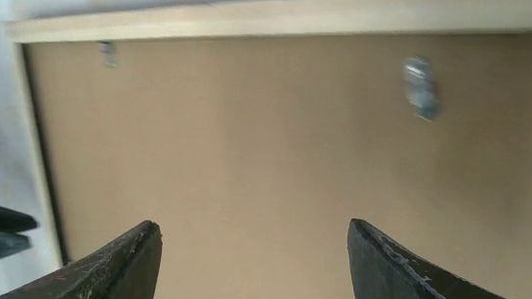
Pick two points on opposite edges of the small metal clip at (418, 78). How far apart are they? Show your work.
Real size ~ 2.5 cm
Endpoints: (414, 56), (427, 120)
Size in pixels = sqrt((427 - 414)**2 + (120 - 56)**2) = 65 px
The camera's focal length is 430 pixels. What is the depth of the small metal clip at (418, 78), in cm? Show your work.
Depth = focal length * real size / size in pixels = 430 * 2.5 / 65 = 16.5 cm
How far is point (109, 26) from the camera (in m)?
0.241
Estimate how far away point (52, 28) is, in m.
0.276
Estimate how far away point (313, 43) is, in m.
0.189
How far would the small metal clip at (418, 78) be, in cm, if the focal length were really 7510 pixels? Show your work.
Depth = focal length * real size / size in pixels = 7510 * 2.5 / 65 = 288.8 cm
